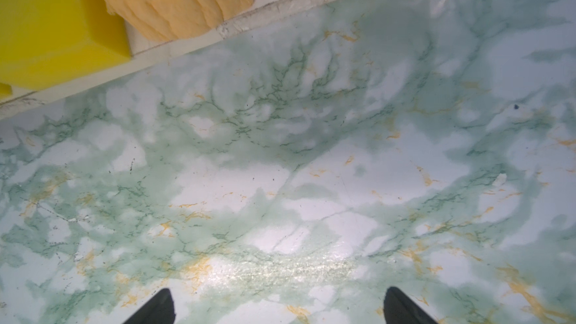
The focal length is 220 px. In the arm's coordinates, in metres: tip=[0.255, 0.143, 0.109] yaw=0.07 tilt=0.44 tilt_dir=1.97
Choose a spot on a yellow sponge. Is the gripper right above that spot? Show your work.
Yellow sponge: pixel (47, 36)
Spot straight below the gripper: (292, 228)
Offset right in the image ≈ -0.114 m
Offset up in the image ≈ 0.112 m
Image right, in the arm's axes = (cos(yaw), sin(yaw)) = (cos(0.07), sin(0.07)) = (0.998, 0.070)
Image up, in the arm's axes = (-sin(yaw), cos(yaw)) = (-0.070, 0.998)
Move = offset right × image right + offset up × image up = -0.114 × (0.998, 0.070) + 0.112 × (-0.070, 0.998) = (-0.122, 0.104) m
Goal = tip + move = (0.255, 0.143) + (-0.122, 0.104) = (0.133, 0.247) m
Distance to move = √((-0.122)² + 0.104²) = 0.160 m
Lined up (within 0.02 m)? 0.160 ≥ 0.02, so no
